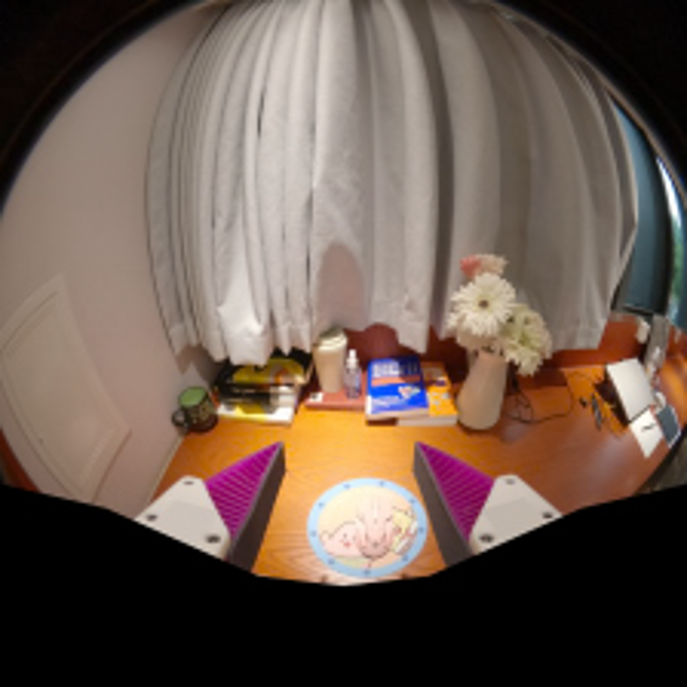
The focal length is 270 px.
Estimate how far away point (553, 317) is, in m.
0.505
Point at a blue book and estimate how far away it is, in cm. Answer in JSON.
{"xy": [394, 384], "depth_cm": 66.4}
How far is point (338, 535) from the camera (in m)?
0.388
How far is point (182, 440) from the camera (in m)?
0.583
